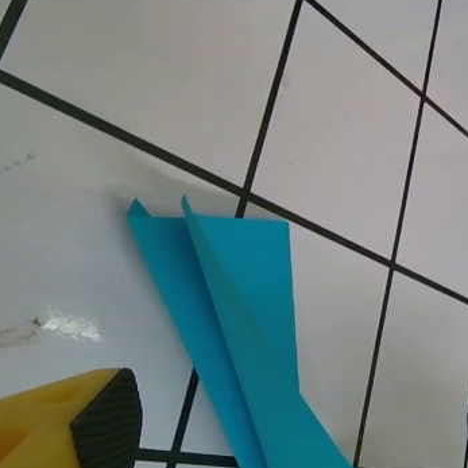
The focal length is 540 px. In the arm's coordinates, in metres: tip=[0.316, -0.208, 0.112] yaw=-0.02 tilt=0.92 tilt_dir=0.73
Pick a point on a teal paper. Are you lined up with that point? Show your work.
Teal paper: pixel (220, 270)
Going straight down, the gripper lands at: (74, 334)
Gap right in the image: about 0.047 m
Gap up in the image: about 0.019 m
Image right, in the arm's axes = (cos(yaw), sin(yaw)) = (cos(-0.02), sin(-0.02)) = (1.000, -0.020)
Image up, in the arm's axes = (-sin(yaw), cos(yaw)) = (0.020, 1.000)
Move = gap right * image right + gap up * image up = 0.047 * (1.000, -0.020) + 0.019 * (0.020, 1.000) = (0.047, 0.018) m
New position = tip + move = (0.316, -0.208) + (0.047, 0.018) = (0.363, -0.190) m
Distance to move = sqrt(0.047^2 + 0.018^2) = 0.050 m
Lined up (within 0.02 m)? 0.050 >= 0.02, so no
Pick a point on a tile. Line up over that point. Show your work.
Tile: pixel (154, 24)
Going straight down, the gripper lands at: (74, 334)
Gap right in the image: about 0.023 m
Gap up in the image: about 0.108 m
Image right, in the arm's axes = (cos(yaw), sin(yaw)) = (cos(-0.02), sin(-0.02)) = (1.000, -0.020)
Image up, in the arm's axes = (-sin(yaw), cos(yaw)) = (0.020, 1.000)
Move = gap right * image right + gap up * image up = 0.023 * (1.000, -0.020) + 0.108 * (0.020, 1.000) = (0.025, 0.108) m
New position = tip + move = (0.316, -0.208) + (0.025, 0.108) = (0.341, -0.100) m
Distance to move = sqrt(0.025^2 + 0.108^2) = 0.111 m
Lined up already (within 0.02 m)? 0.111 >= 0.02, so no
